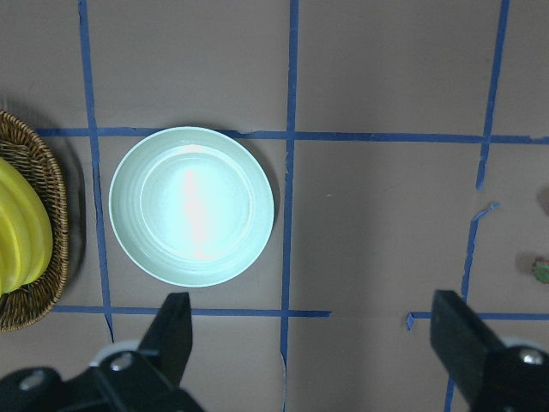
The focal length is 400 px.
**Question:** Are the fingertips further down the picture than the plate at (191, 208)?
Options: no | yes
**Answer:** yes

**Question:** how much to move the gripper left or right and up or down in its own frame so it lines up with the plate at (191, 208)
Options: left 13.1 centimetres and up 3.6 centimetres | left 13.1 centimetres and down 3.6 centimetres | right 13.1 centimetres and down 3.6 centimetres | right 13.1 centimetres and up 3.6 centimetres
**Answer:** left 13.1 centimetres and down 3.6 centimetres

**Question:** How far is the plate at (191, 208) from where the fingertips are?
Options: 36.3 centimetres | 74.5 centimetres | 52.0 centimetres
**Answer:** 36.3 centimetres

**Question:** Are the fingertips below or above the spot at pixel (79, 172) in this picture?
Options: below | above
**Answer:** below

